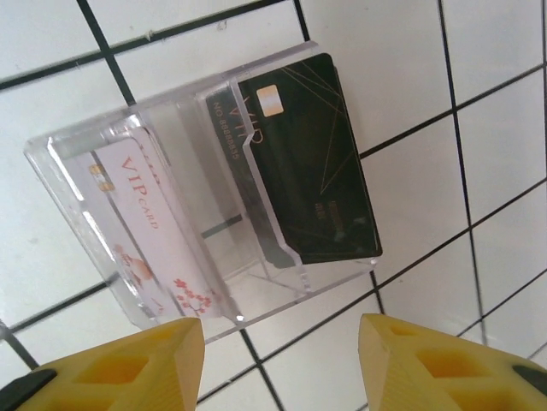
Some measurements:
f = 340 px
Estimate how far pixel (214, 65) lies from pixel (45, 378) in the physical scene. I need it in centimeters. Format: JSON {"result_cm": 15.1}
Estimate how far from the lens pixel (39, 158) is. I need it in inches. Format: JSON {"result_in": 5.9}
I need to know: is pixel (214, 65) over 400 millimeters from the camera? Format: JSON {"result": false}
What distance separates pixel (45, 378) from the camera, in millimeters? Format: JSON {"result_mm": 62}
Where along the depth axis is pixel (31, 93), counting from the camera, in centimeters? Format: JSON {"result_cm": 14.4}
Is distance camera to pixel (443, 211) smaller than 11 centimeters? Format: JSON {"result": false}
